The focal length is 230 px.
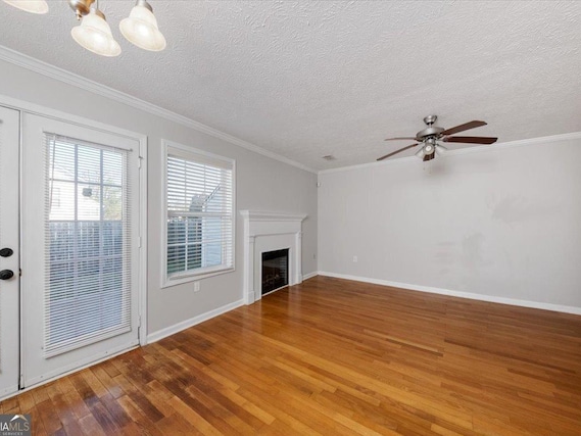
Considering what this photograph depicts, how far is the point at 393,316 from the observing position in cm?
323

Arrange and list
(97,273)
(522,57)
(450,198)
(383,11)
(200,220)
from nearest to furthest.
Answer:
(383,11), (522,57), (97,273), (200,220), (450,198)

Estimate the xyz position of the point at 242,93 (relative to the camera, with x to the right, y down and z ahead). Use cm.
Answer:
(-47, -121, 224)

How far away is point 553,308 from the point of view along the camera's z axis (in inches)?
132

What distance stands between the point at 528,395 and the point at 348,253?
3.53m

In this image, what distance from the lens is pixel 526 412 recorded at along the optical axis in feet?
5.28

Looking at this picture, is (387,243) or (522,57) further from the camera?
(387,243)

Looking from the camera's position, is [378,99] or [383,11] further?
[378,99]

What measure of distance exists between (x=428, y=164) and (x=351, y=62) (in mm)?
3251

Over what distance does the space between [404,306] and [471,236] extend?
1717 mm

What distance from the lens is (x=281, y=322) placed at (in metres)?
3.04

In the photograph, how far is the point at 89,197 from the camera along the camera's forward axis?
2122 millimetres

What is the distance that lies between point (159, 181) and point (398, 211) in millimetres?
4153

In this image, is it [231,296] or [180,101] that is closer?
[180,101]

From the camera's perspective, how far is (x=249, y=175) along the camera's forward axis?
3752 mm

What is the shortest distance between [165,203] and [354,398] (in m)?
2.63

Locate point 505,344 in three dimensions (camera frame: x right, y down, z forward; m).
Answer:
(2.34, 1.37, 2.48)

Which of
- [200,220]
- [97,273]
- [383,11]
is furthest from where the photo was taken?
[200,220]

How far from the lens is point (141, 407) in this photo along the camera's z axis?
1.66 metres

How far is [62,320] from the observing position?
6.48ft

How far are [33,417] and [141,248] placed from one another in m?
1.37

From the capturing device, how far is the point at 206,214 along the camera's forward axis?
313cm

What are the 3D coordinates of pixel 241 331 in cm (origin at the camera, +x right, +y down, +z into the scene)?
(-59, 137, 279)
